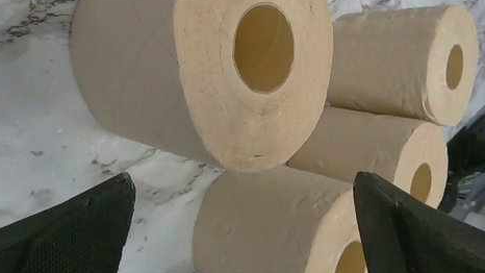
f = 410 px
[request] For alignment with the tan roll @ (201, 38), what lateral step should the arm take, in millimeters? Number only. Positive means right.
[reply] -17
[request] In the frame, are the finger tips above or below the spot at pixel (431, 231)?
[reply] above
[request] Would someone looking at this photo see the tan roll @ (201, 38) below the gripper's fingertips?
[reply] no
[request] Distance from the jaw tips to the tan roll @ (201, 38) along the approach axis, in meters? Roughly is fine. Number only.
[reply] 0.05
